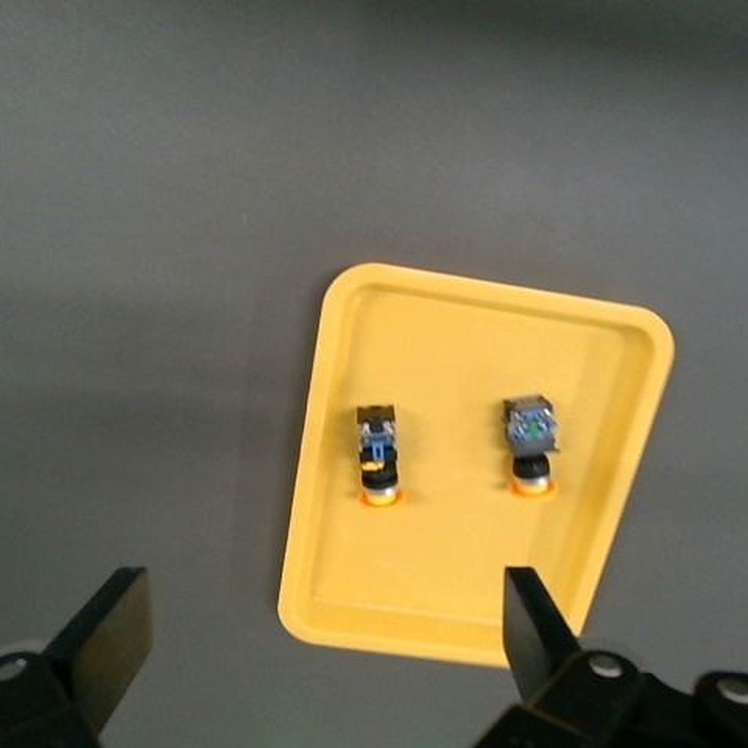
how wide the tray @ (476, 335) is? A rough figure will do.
27 cm
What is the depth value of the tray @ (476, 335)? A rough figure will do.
47 cm
